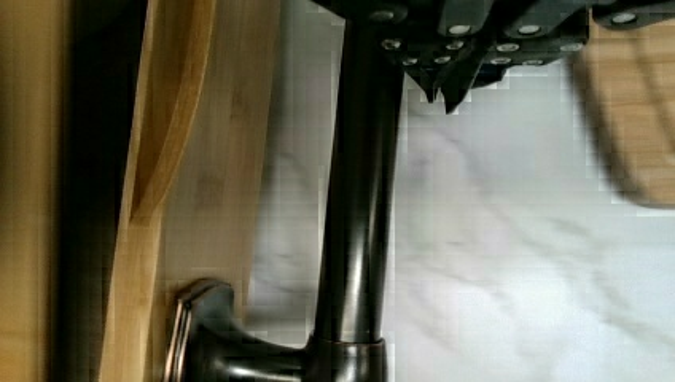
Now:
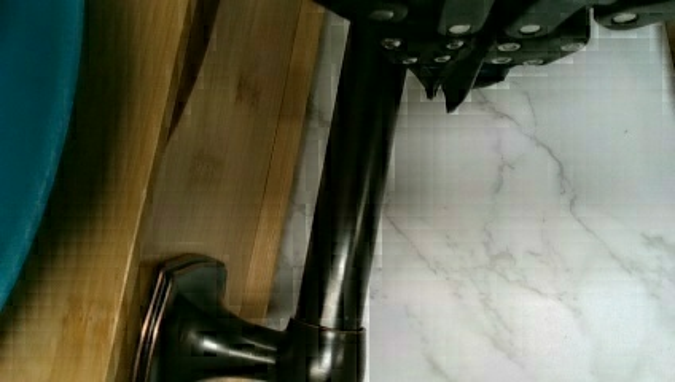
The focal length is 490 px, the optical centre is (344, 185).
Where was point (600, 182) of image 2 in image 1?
[512, 171]
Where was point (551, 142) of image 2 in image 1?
[464, 136]
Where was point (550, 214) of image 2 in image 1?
[467, 204]
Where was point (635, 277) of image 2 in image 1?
[550, 258]
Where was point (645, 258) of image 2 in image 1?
[557, 240]
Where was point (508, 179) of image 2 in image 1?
[427, 174]
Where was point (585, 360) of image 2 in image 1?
[508, 341]
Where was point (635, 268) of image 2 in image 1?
[549, 249]
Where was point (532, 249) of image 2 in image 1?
[453, 239]
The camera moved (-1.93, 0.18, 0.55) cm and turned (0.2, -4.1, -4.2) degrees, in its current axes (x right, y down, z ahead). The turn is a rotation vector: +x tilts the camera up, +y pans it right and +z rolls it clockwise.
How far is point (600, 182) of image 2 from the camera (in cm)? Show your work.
In image 1: (512, 171)
Lens distortion: small
Without the rotation = (512, 171) rotated by (-0.2, 4.1, 4.2) degrees = (553, 186)
Disparity in x = 553 - 600 = -47 px
Pixels from centre = 553 - 344 = 209 px
Depth = (focal length × move right - pixels from centre × move ahead) / disparity = (490 × (-1.93) - 209 × 0.55) / (-47) = (-945.7 - 114.95) / (-47) = -1060.65 / (-47) = 22.6 cm
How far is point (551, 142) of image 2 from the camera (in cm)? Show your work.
In image 1: (464, 136)
Lens distortion: small
Without the rotation = (464, 136) rotated by (-0.2, 4.1, 4.2) degrees = (505, 147)
Disparity in x = 505 - 551 = -46 px
Pixels from centre = 505 - 344 = 161 px
Depth = (focal length × move right - pixels from centre × move ahead) / disparity = (490 × (-1.93) - 161 × 0.55) / (-46) = (-945.7 - 88.55) / (-46) = -1034.25 / (-46) = 22.5 cm
